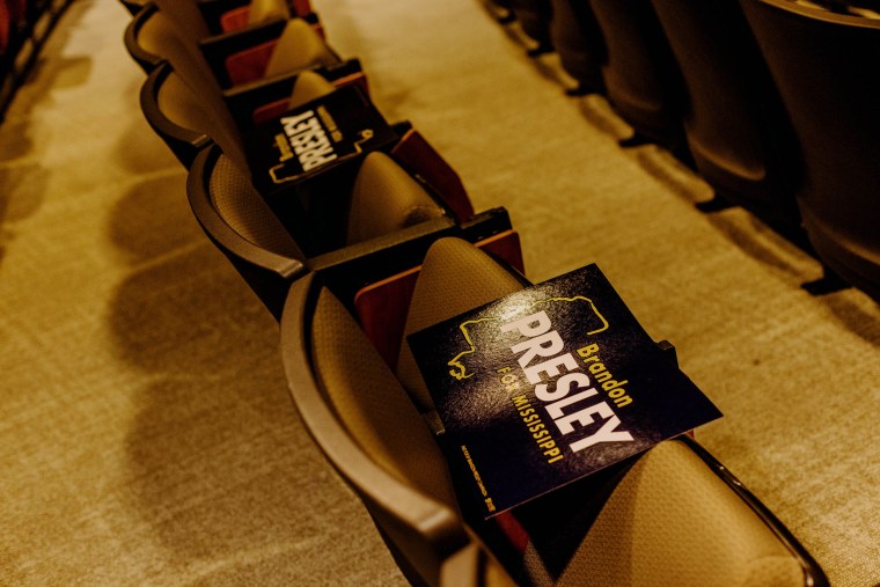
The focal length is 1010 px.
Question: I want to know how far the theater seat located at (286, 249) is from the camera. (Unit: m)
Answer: Around 1.86 metres

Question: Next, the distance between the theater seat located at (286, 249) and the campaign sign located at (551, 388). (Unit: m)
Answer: Around 0.61 metres

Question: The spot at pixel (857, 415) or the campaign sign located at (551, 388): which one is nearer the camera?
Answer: The campaign sign located at (551, 388)

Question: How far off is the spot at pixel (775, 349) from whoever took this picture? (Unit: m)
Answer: Around 2.39 metres

